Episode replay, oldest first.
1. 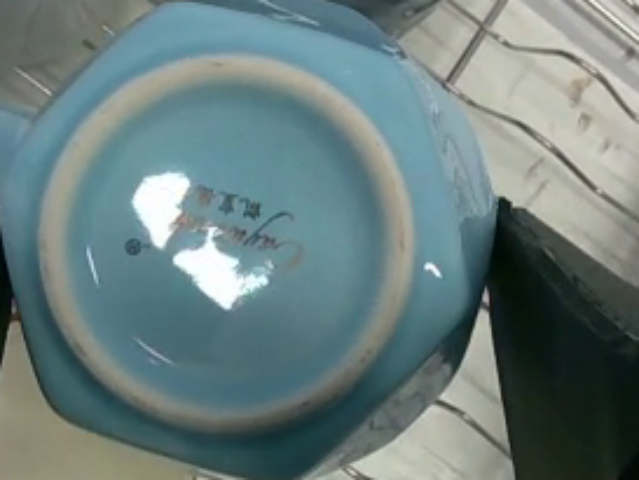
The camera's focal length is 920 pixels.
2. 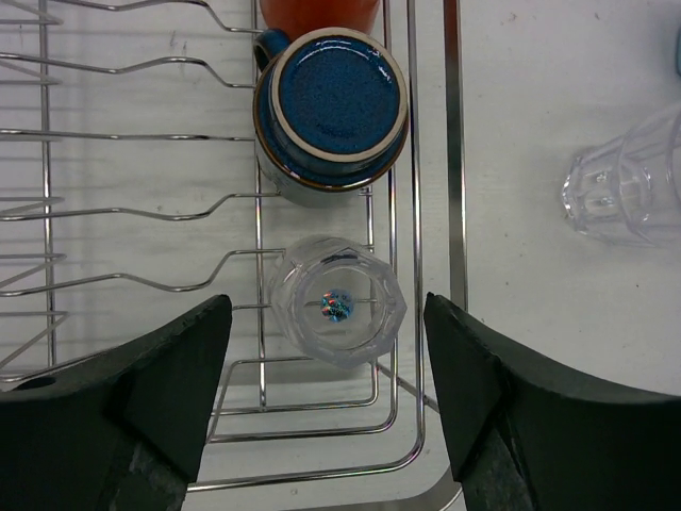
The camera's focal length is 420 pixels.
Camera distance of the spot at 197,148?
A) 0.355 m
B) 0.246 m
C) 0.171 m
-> B
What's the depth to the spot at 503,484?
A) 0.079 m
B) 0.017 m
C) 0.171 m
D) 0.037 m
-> A
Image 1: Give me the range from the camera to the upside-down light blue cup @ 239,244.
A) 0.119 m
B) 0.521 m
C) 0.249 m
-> A
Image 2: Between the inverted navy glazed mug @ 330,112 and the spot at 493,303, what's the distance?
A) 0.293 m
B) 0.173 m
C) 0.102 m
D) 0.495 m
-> B
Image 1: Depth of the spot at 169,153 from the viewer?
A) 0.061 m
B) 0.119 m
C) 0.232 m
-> B
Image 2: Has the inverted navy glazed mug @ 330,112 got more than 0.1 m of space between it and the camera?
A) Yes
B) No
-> A
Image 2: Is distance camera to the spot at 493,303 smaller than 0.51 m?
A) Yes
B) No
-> A
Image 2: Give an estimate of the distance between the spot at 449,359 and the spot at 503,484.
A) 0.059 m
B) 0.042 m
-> B
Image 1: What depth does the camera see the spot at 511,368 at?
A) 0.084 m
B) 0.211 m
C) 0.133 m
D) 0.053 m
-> C
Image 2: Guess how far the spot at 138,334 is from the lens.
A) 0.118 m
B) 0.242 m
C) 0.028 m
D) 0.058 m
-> B
